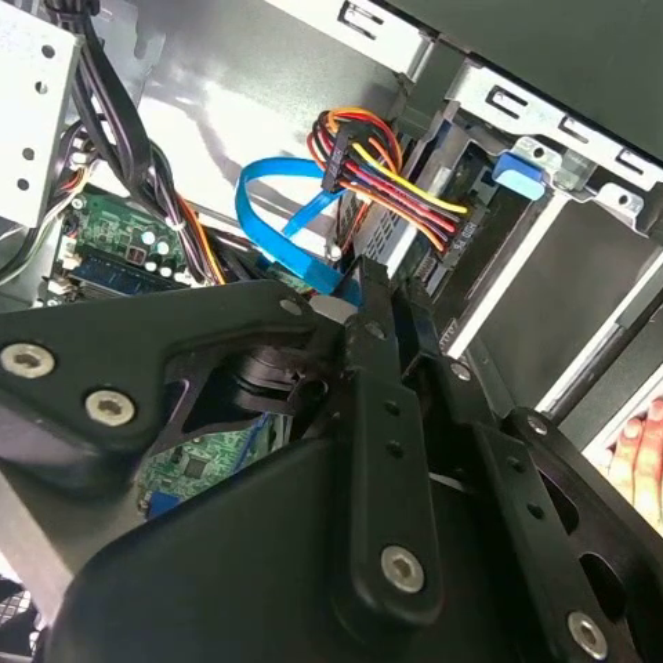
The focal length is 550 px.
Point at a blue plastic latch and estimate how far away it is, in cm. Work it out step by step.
Location: (511, 173)
Endpoints: (496, 165), (545, 188)
Span in the image = sqrt((545 - 496)**2 + (188 - 165)**2) = 54 px
Physical span ~ 1.7 cm
Distance from the camera = focal length * physical span / span in the image = 550 * 1.7 / 54 = 17.3 cm
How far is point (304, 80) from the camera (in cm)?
30.5
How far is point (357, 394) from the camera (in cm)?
9.6
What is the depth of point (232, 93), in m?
0.307
